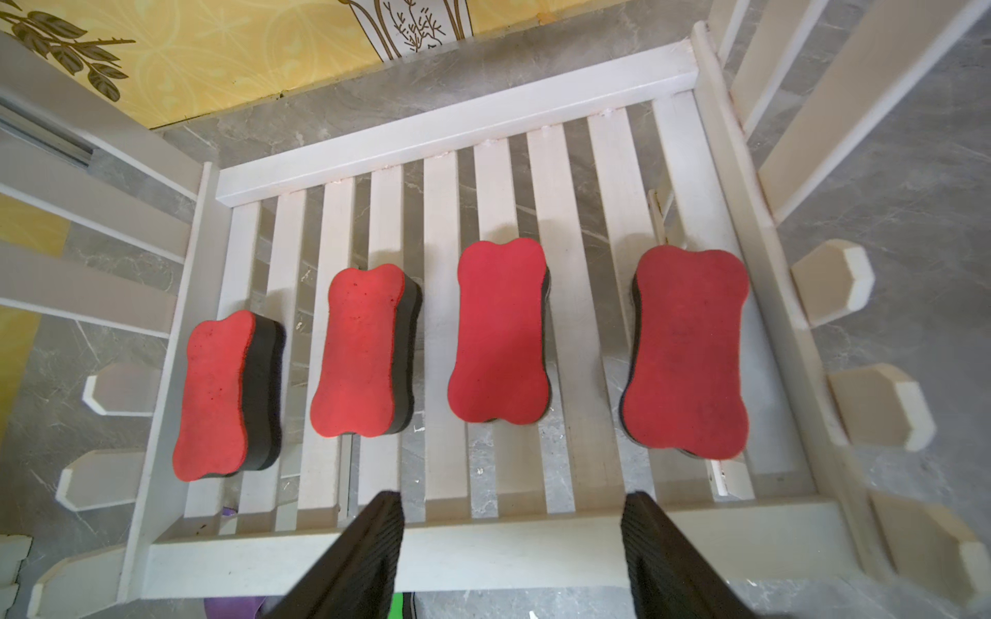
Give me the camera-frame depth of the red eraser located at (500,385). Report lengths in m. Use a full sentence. Seen from the camera, the red eraser located at (500,385) lies at a depth of 0.132 m.
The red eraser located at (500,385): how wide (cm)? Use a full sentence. The red eraser located at (500,385) measures 3.4 cm across.
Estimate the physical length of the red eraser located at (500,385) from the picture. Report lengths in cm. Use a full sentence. Judging from the image, the red eraser located at (500,385) is about 6.6 cm long.
